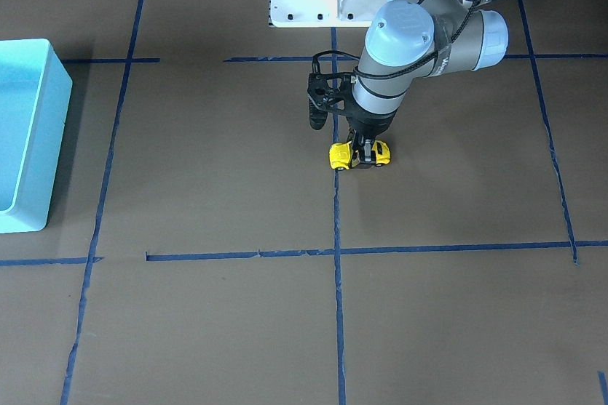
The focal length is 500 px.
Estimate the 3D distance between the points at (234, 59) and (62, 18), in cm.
36.9
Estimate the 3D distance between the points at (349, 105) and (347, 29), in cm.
37.1
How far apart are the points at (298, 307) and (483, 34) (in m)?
0.485
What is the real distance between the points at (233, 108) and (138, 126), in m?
0.172
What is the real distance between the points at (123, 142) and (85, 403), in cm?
42.9
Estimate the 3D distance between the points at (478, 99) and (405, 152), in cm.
18.6
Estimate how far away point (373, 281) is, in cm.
81.5
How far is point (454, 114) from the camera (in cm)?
95.8
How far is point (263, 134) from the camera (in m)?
0.917
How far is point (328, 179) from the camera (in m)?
0.887
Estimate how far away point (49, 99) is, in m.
0.845
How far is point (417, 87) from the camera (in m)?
0.974
